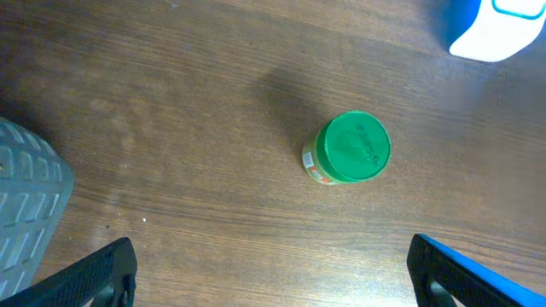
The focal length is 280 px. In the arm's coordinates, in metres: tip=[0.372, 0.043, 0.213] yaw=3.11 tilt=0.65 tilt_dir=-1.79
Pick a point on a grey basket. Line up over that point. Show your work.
Grey basket: pixel (37, 177)
Going straight down, the gripper lands at: (244, 219)
Error right in the picture ≈ -0.163 m
Error up in the picture ≈ 0.034 m
Picture right, in the arm's axes = (cos(yaw), sin(yaw)) = (cos(3.11), sin(3.11)) = (-1.000, 0.032)
Picture up, in the arm's axes = (-sin(yaw), cos(yaw)) = (-0.032, -1.000)
Move = error right * picture right + error up * picture up = -0.163 * (-1.000, 0.032) + 0.034 * (-0.032, -1.000) = (0.162, -0.039) m
Target = tip + move = (0.372, 0.043) + (0.162, -0.039) = (0.534, 0.004) m
Distance to move = sqrt(0.162^2 + (-0.039)^2) = 0.167 m
Lined up before the move (within 0.02 m)? 0.167 >= 0.02, so no
